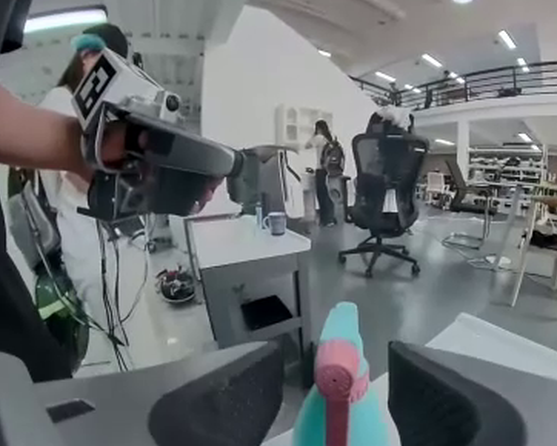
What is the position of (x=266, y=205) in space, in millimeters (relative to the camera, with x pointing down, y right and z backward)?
(-91, -61, -1215)

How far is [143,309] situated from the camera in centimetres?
204.9

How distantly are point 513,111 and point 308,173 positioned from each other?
16.686 feet

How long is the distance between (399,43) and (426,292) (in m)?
8.079

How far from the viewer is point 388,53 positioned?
6017 millimetres

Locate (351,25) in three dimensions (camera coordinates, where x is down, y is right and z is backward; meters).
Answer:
(-6.222, 1.948, -5.742)

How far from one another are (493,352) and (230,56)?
365.5 centimetres

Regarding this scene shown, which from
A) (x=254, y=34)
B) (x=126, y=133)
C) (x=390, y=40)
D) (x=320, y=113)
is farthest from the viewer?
(x=390, y=40)

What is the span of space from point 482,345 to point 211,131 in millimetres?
3156

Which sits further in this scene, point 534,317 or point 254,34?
point 254,34

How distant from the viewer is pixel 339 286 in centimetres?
160.2

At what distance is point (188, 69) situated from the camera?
12.171 ft

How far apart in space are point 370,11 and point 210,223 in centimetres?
766.5

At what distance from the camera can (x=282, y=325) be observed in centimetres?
100.5

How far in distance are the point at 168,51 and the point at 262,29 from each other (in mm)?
1421

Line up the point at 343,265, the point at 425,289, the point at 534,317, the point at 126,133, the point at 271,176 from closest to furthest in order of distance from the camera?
the point at 126,133
the point at 534,317
the point at 425,289
the point at 343,265
the point at 271,176

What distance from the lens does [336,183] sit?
331.9cm

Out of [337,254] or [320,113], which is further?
[320,113]

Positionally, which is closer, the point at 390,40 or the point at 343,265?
the point at 343,265

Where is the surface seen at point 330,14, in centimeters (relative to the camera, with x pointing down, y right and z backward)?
(-621.2, 119.2, -545.7)

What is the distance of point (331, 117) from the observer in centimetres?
409.7

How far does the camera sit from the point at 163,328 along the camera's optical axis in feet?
5.787

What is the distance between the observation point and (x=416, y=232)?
2800 millimetres
